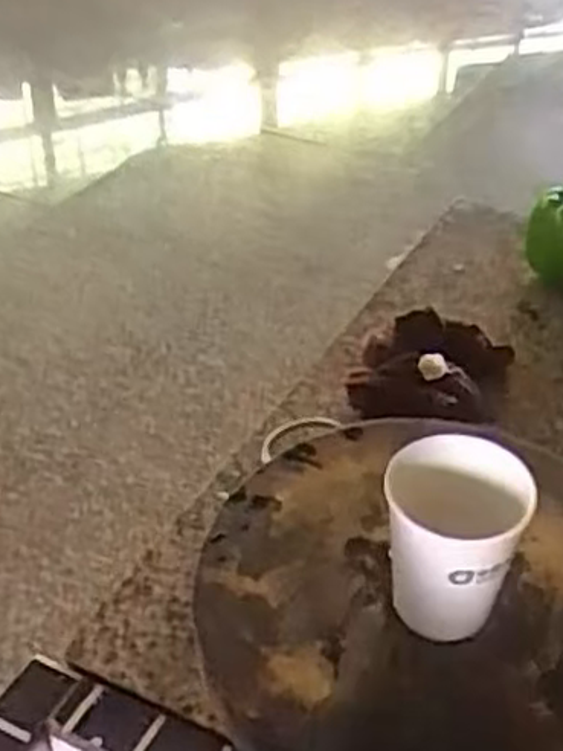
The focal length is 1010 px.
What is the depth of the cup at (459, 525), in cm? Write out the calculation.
Opposite edges: (459, 433), (459, 641)
True size ≈ 10.7 cm
Size in pixels = 641 - 433 = 208 px
Depth = focal length × true size / size in pixels = 1010 × 10.7 / 208 = 52.0 cm
